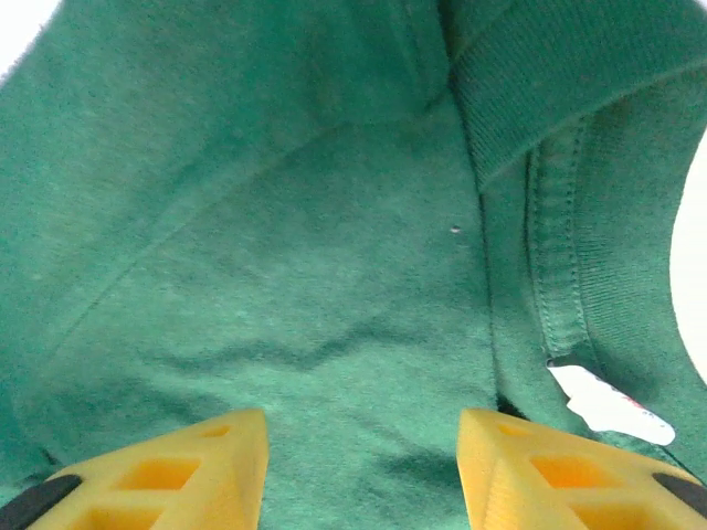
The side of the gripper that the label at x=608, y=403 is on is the right.
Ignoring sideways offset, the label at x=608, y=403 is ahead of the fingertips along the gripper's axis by 2 cm.
